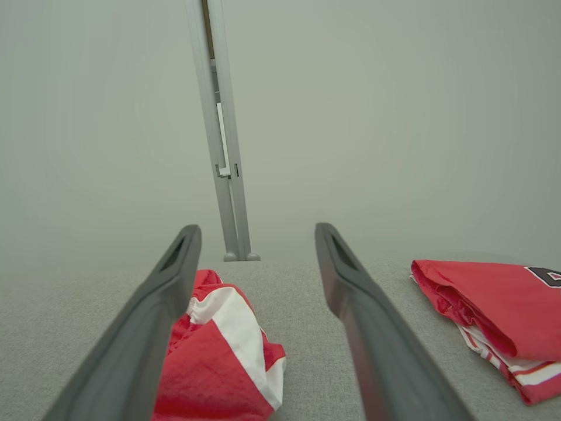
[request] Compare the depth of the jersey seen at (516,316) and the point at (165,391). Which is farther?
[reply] the jersey seen at (516,316)
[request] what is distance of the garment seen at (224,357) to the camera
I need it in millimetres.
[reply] 220 millimetres
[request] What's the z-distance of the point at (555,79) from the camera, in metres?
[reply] 0.681 metres
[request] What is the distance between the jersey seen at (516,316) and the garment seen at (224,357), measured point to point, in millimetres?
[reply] 292 millimetres
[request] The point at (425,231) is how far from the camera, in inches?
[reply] 31.6 inches
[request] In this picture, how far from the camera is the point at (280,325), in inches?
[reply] 13.5 inches
